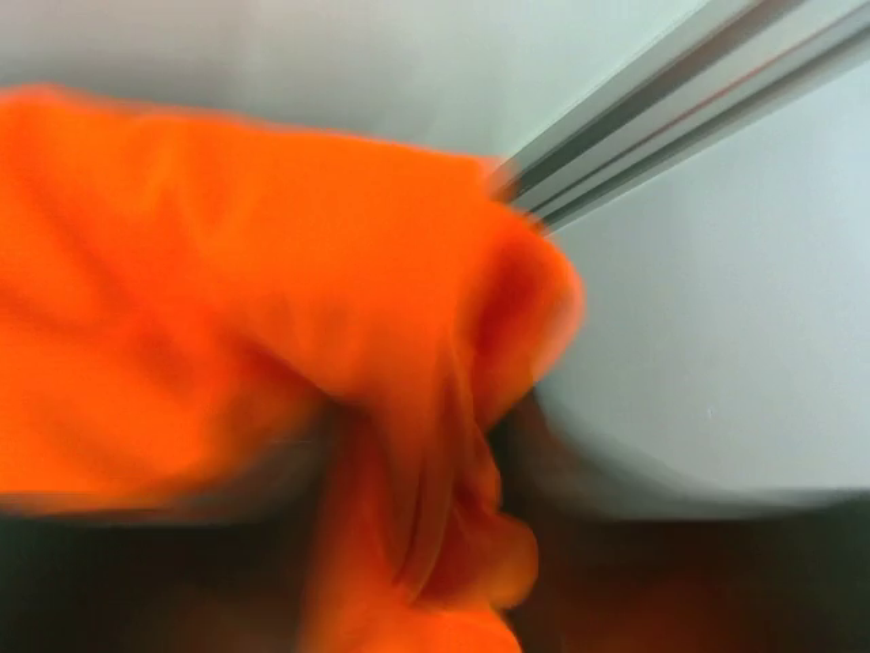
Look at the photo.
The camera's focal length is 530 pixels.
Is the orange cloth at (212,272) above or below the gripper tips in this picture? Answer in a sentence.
The orange cloth at (212,272) appears above the gripper tips in the picture.

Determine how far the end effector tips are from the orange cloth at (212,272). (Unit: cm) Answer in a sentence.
The straight-line distance between the gripper tips and the orange cloth is 6.5 centimetres.

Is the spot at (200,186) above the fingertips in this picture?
Yes.

